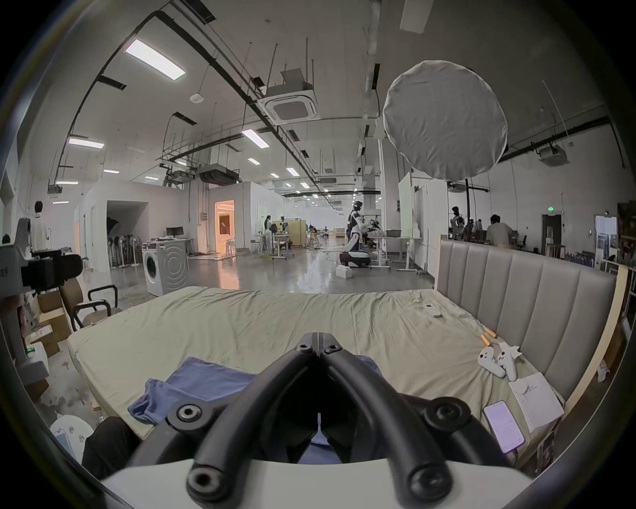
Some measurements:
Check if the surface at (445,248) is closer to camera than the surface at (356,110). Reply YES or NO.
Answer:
YES
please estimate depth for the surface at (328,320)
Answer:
approximately 0.84 metres
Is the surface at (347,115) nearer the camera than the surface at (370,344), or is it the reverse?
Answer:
the surface at (370,344)
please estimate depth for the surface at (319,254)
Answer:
approximately 6.52 metres
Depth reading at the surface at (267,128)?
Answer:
approximately 4.20 metres
